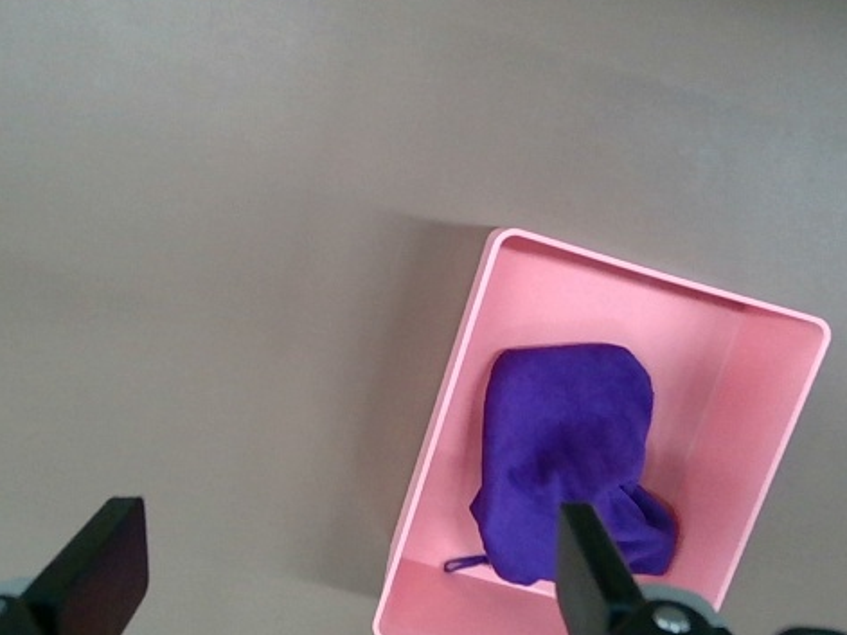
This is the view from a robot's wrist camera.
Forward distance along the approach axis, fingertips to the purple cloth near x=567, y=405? 404 mm.
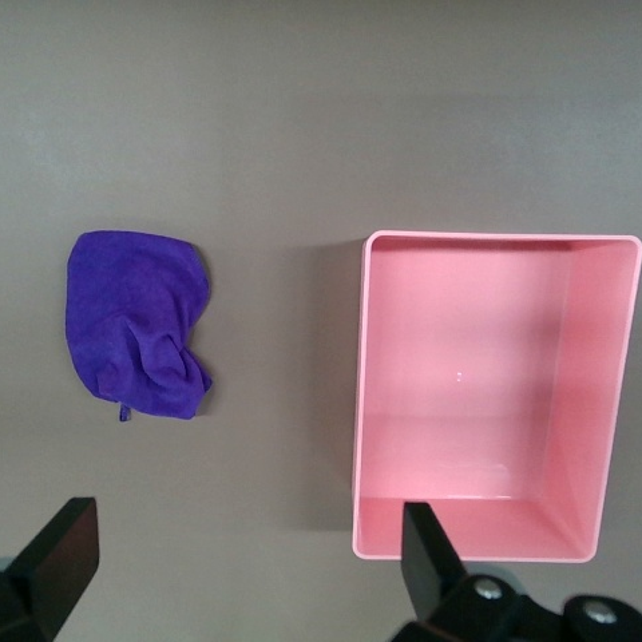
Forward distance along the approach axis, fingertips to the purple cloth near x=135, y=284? 391 mm.
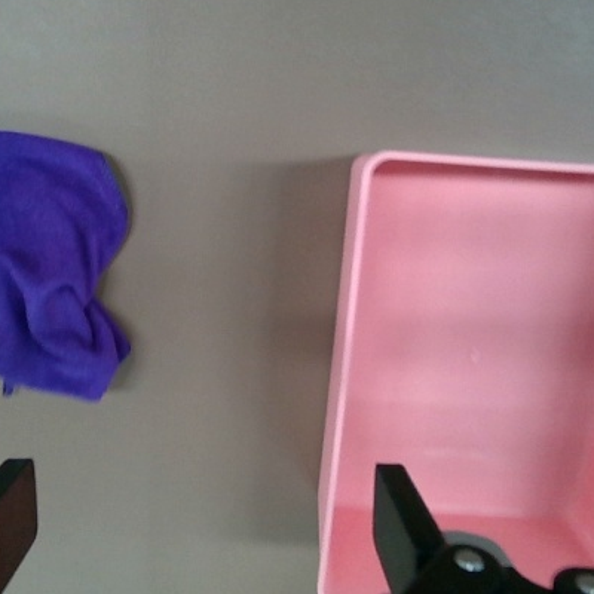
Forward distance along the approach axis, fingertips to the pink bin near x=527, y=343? 285 mm.
